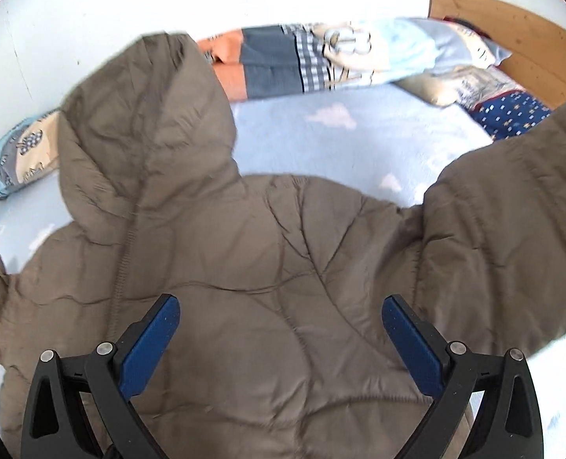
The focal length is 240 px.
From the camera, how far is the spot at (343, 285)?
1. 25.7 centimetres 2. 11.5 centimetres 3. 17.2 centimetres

3. 17.2 centimetres

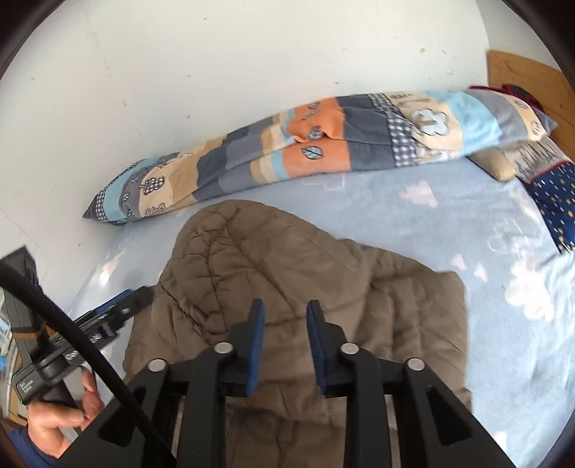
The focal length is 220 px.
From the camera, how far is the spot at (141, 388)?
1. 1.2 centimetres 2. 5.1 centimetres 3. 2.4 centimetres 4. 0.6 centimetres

2. 5.1 centimetres

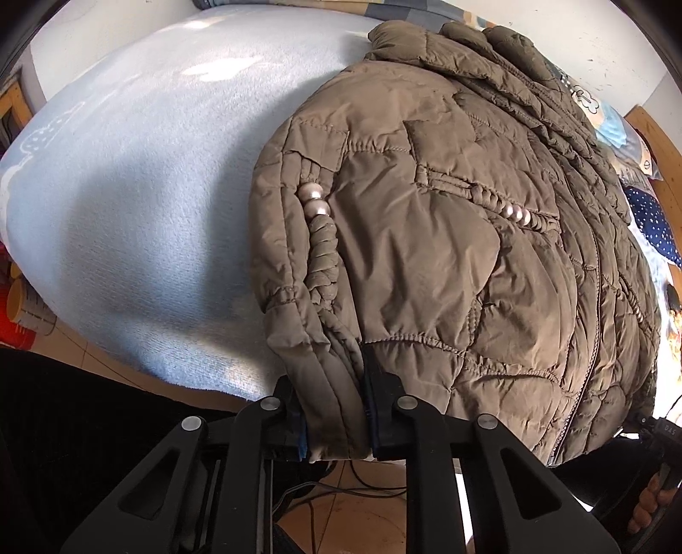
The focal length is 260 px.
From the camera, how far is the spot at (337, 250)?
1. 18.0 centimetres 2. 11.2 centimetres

2. 11.2 centimetres

